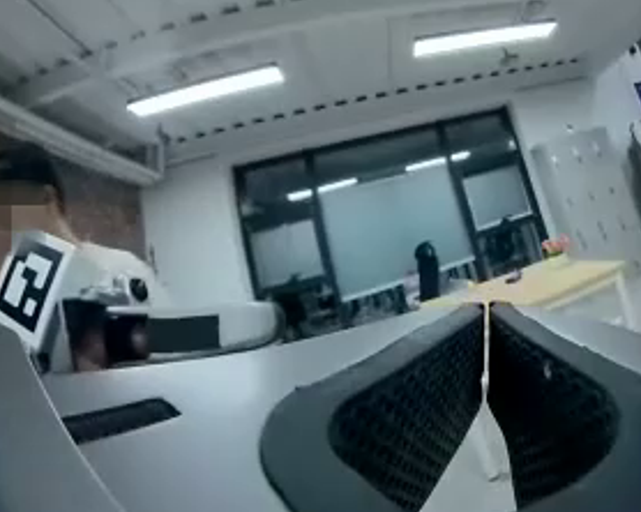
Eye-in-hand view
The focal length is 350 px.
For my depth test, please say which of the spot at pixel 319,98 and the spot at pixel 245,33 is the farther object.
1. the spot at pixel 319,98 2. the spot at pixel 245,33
1
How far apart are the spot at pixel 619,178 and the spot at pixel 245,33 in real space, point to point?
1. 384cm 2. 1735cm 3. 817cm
1
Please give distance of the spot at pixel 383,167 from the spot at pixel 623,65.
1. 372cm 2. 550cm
1
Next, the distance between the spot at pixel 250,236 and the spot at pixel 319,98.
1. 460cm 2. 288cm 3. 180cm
3
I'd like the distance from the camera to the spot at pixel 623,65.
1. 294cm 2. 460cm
1
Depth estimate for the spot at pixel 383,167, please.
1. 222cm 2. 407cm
2
